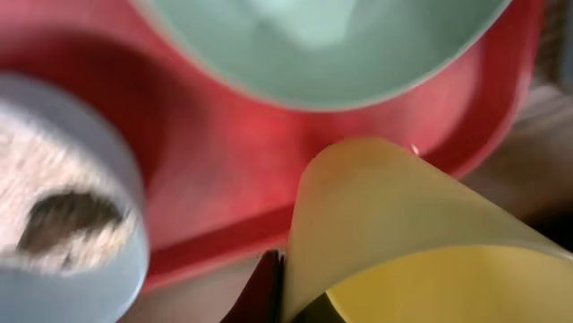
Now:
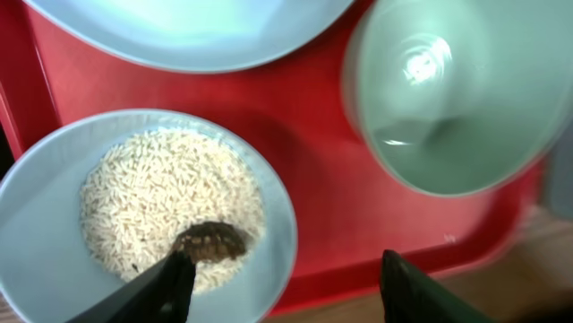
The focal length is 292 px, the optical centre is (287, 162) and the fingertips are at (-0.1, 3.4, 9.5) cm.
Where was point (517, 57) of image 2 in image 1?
out of view
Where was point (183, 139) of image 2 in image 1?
out of view
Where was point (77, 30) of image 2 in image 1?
out of view
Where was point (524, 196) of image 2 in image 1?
[525, 74]
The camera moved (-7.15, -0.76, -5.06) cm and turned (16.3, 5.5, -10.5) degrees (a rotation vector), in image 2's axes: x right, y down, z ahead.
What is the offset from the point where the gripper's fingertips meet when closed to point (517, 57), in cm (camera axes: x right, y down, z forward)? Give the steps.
Same point in image 1: out of view, so can't triangulate
Depth ≈ 15.5 cm
Right of the camera ≈ 12.4 cm
Down from the camera ≈ -5.6 cm
From the fingertips = (right, down, depth) − fingertips = (12.4, -5.6, 15.5) − (-0.1, 3.4, 9.5) = (12.5, -9.0, 6.0) cm
If I closed now, would that point be between the fingertips? no
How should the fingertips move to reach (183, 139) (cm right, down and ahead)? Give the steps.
Same point in image 1: out of view, so can't triangulate
Depth ≈ 15.0 cm
Right of the camera = (x − centre x) × depth / focal length = (183 − 287) × 15.0 / 292 = -5.3 cm
Down from the camera = (y − centre y) × depth / focal length = (139 − 162) × 15.0 / 292 = -1.2 cm
From the fingertips = (right, down, depth) − fingertips = (-5.3, -1.2, 15.0) − (-0.1, 3.4, 9.5) = (-5.2, -4.6, 5.5) cm
If I closed now, would that point be between the fingertips? no
